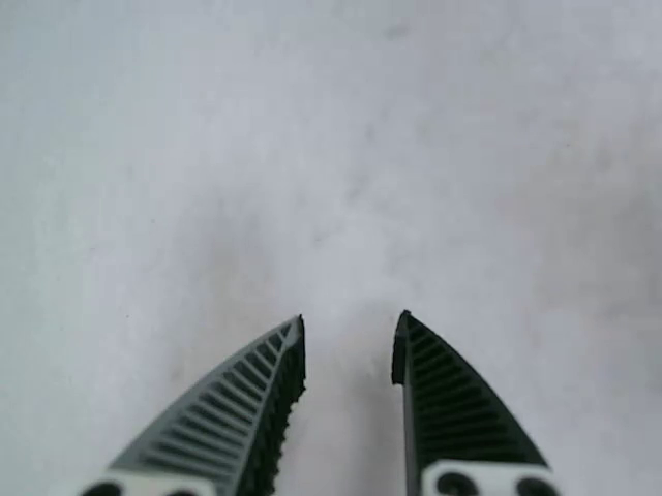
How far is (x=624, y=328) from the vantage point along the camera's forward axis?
11.5cm

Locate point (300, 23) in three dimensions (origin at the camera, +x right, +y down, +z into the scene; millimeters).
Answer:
(-12, -86, 179)

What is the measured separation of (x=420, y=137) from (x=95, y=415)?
0.15m

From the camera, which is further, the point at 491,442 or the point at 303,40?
the point at 303,40

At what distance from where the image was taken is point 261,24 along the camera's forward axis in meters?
0.19

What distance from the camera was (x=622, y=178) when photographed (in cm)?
12.3

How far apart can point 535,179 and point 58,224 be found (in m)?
0.19

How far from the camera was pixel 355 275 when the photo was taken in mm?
146

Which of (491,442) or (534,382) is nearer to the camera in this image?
(491,442)

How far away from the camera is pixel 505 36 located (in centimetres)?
14.5

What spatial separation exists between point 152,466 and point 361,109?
123 millimetres

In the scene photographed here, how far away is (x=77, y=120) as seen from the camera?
218mm

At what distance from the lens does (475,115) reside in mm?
143

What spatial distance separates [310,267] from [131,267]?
78 millimetres

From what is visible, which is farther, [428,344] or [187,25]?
[187,25]

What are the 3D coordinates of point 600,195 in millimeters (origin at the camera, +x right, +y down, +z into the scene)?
(71, -14, 124)

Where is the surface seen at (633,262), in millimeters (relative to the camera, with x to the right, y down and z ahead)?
(76, 4, 118)

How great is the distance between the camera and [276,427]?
0.320 feet

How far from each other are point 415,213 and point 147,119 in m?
0.13

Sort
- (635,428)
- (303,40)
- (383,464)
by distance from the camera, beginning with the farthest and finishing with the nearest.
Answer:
(303,40), (383,464), (635,428)

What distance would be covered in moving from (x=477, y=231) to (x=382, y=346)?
1.71 inches

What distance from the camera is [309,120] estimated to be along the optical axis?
0.17 metres

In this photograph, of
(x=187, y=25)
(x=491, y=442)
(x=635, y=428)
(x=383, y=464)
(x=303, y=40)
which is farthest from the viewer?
(x=187, y=25)
